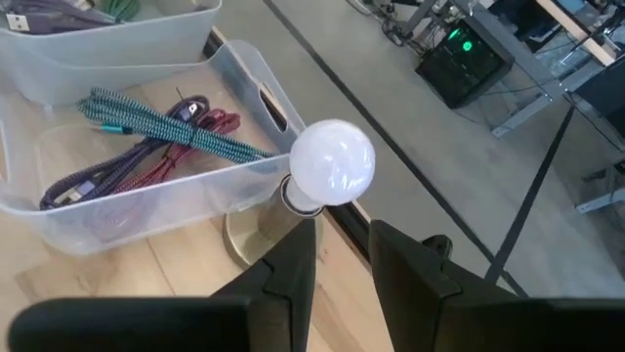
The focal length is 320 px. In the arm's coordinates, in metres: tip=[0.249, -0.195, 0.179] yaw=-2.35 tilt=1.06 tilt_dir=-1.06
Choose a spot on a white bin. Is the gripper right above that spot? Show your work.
White bin: at (53, 146)
Spot straight below the gripper: (218, 331)
Error right in the picture ~ -0.161 m
Error up in the picture ~ 0.125 m
Picture right, in the arm's axes = (cos(yaw), sin(yaw)) = (cos(-2.35), sin(-2.35)) = (-0.703, -0.711)
Picture up, in the arm's axes = (-sin(yaw), cos(yaw)) = (0.711, -0.703)
Move = error right * picture right + error up * picture up = -0.161 * (-0.703, -0.711) + 0.125 * (0.711, -0.703) = (0.202, 0.027) m
Goal = tip + move = (0.249, -0.195) + (0.202, 0.027) = (0.451, -0.168) m
Distance to move = sqrt(0.202**2 + 0.027**2) = 0.204 m
Lined up (within 0.02 m)? 0.204 >= 0.02, so no
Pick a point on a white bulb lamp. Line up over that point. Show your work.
White bulb lamp: at (333, 153)
Spot straight below the gripper: (218, 331)
Error right in the picture ~ 0.025 m
Error up in the picture ~ 0.083 m
Picture right, in the arm's axes = (cos(yaw), sin(yaw)) = (cos(-2.35), sin(-2.35)) = (-0.703, -0.711)
Picture up, in the arm's axes = (-sin(yaw), cos(yaw)) = (0.711, -0.703)
Move = error right * picture right + error up * picture up = 0.025 * (-0.703, -0.711) + 0.083 * (0.711, -0.703) = (0.041, -0.076) m
Goal = tip + move = (0.249, -0.195) + (0.041, -0.076) = (0.290, -0.271) m
Distance to move = sqrt(0.041**2 + (-0.076)**2) = 0.086 m
Lined up already (within 0.02 m)? 0.086 >= 0.02, so no
